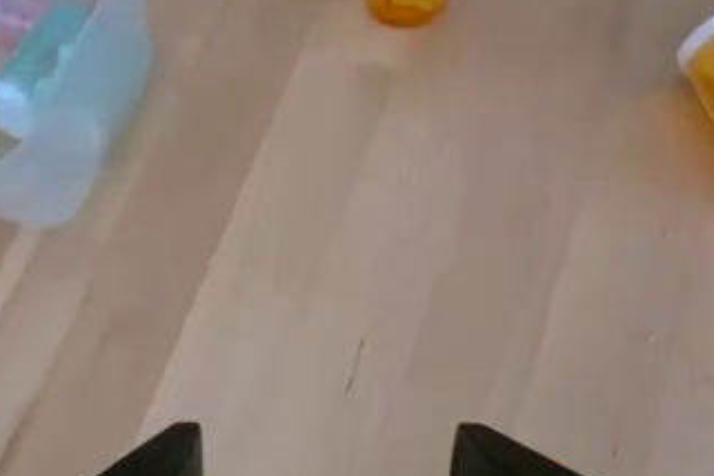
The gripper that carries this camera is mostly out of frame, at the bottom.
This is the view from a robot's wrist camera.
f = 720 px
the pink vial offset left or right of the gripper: left: 0.134 metres
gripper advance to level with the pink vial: 0.291 metres
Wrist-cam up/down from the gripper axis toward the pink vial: up
